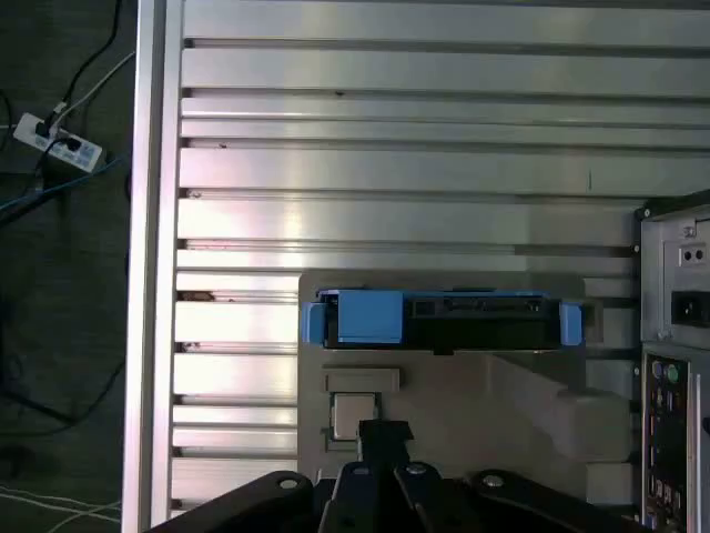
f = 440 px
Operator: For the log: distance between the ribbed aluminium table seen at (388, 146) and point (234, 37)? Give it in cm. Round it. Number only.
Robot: 15
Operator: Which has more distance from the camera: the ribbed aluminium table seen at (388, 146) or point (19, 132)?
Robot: point (19, 132)
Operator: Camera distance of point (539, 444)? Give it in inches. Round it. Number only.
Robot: 13
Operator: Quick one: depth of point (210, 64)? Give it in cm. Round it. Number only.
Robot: 35
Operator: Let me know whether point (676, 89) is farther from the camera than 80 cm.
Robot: no
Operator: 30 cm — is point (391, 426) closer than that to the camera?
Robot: yes
